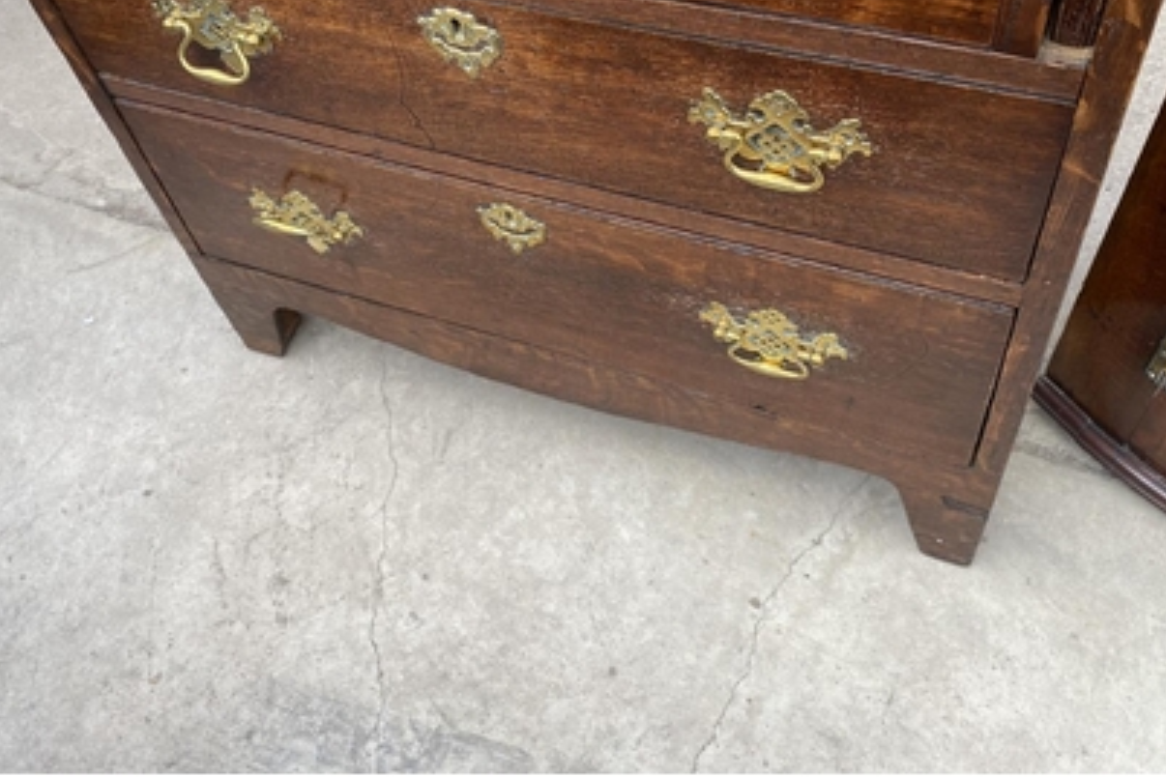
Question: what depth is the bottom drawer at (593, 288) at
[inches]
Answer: 55.0 in, roughly.

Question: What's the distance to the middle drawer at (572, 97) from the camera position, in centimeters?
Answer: About 120.8 cm from the camera.

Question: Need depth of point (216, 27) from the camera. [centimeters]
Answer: It's about 130.0 cm away.

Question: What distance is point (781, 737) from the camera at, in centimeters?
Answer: That's 149.5 cm.

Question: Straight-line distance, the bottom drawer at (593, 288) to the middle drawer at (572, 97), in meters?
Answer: About 0.235 m apart.

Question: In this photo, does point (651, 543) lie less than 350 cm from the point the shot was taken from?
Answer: yes

